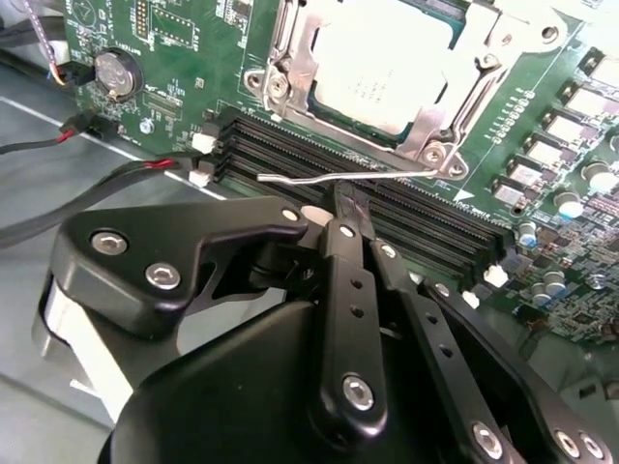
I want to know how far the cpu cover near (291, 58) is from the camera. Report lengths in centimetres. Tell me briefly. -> 14.7 cm from the camera.
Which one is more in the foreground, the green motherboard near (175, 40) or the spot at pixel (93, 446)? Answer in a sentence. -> I'd say the spot at pixel (93, 446).
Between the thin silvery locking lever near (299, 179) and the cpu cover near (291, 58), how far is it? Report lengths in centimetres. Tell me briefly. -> roughly 5.7 cm
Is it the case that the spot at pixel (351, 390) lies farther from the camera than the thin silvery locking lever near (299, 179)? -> no
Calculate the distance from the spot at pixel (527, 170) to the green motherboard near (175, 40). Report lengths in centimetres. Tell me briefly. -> Roughly 15.4 cm in a straight line.
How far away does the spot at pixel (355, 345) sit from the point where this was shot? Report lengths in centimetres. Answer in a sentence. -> It's about 7.4 cm away.
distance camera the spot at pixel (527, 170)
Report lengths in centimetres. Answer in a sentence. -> I'd estimate 14.4 cm.
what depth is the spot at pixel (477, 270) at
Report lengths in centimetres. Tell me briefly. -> 17.4 cm or so.
